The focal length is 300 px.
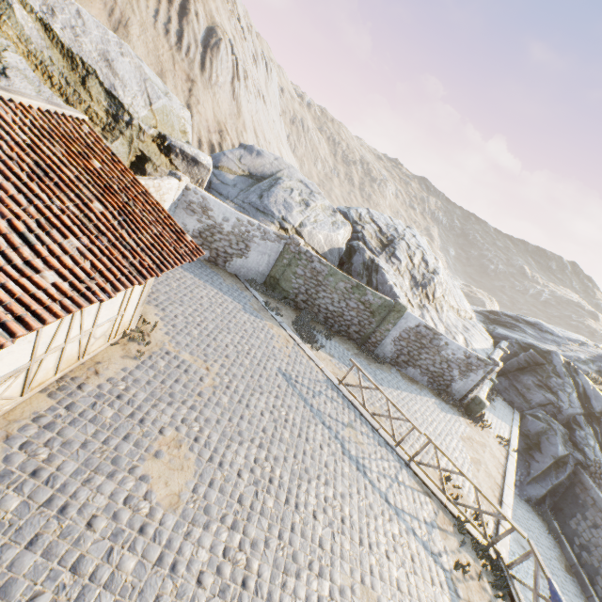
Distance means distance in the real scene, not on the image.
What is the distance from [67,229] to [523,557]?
43.4 ft

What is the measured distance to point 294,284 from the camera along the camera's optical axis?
15727 mm

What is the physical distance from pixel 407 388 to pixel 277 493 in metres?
10.1

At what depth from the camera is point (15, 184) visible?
459 cm

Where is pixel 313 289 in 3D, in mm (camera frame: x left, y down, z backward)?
(-661, -612, -15680)

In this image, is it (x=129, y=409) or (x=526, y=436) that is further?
(x=526, y=436)

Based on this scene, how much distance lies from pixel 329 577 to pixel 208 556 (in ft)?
8.37

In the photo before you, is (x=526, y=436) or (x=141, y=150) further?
(x=526, y=436)

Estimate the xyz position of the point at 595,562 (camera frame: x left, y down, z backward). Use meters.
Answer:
(-14.79, 13.10, -15.10)

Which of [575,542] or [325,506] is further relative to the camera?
[575,542]

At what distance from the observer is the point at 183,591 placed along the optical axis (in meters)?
4.75

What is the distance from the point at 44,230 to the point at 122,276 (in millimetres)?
1211

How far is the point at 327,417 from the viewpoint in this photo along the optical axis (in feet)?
33.1

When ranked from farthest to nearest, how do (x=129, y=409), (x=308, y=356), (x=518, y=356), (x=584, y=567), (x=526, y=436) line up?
(x=518, y=356) > (x=526, y=436) > (x=584, y=567) > (x=308, y=356) > (x=129, y=409)

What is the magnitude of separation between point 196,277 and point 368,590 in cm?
1159

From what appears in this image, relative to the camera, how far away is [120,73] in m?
12.7

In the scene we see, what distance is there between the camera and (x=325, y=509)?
723 cm

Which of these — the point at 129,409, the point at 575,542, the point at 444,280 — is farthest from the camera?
the point at 444,280

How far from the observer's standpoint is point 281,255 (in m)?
15.3

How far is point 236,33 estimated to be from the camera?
42.5 metres

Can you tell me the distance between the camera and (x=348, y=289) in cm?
1544

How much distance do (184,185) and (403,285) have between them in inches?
572

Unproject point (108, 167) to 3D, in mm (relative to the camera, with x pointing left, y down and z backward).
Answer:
(4406, -3049, -6895)
